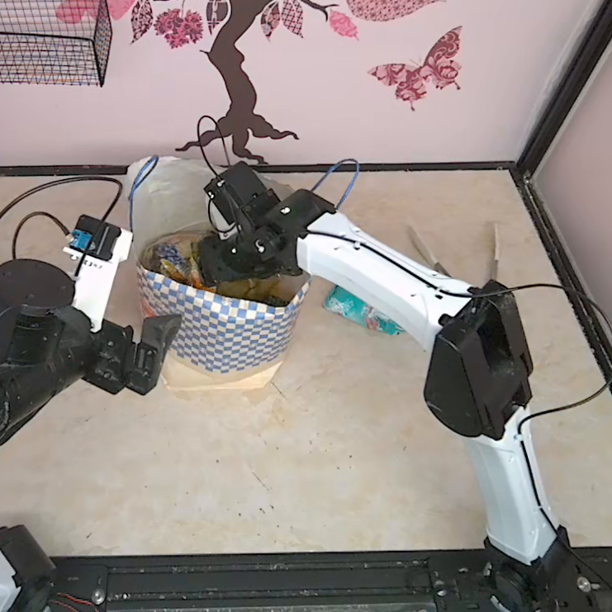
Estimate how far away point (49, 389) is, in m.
0.462
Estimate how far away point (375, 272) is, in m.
0.599
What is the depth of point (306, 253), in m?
0.640
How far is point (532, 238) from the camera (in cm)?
112.2
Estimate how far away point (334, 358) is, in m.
0.972
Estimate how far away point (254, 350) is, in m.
0.825
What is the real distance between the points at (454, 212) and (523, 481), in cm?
64.6
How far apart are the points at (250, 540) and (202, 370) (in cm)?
23.3
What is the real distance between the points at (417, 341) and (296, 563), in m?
0.404
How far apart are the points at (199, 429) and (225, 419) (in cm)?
4.2
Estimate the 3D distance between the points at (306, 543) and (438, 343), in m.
0.434
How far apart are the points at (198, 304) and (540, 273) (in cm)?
67.9
